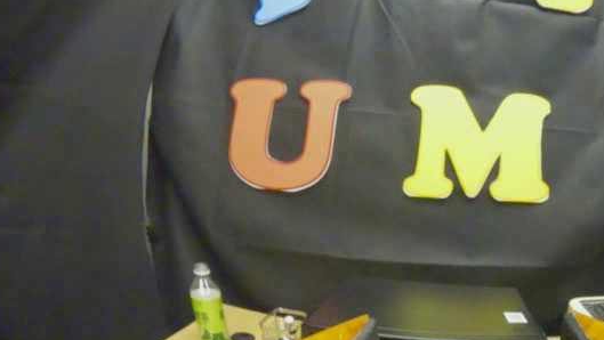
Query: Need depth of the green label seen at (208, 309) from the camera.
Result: It's 64.3 cm away.
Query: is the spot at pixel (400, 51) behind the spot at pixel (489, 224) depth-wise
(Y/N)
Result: Y
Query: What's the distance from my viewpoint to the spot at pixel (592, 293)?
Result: Depth: 64.4 cm.
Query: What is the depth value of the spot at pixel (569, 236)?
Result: Around 67.2 cm.
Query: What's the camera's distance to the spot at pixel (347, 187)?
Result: Maybe 85.8 cm.
